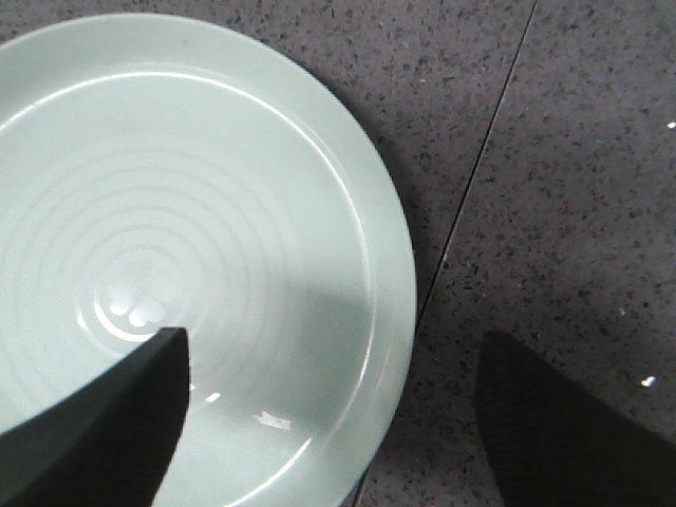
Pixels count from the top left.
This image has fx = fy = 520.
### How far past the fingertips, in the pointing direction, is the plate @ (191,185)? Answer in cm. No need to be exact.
Approx. 7 cm.

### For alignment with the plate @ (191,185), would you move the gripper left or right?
Should be left.

